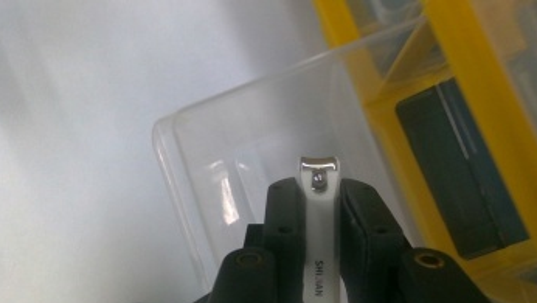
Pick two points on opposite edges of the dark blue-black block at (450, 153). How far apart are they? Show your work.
Physical span ≈ 9.8 cm
Opposite edges: (422, 91), (495, 249)
Span in the image = √((495 − 422)² + (249 − 91)²) = 174 px
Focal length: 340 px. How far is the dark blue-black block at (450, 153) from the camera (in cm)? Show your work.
Distance from the camera = focal length × physical span / span in the image = 340 × 9.8 / 174 = 19.1 cm
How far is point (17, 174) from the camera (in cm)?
23.2
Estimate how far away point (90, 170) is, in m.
0.230
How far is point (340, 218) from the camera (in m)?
0.087
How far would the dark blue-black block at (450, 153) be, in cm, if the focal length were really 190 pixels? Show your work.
Distance from the camera = focal length × physical span / span in the image = 190 × 9.8 / 174 = 10.7 cm
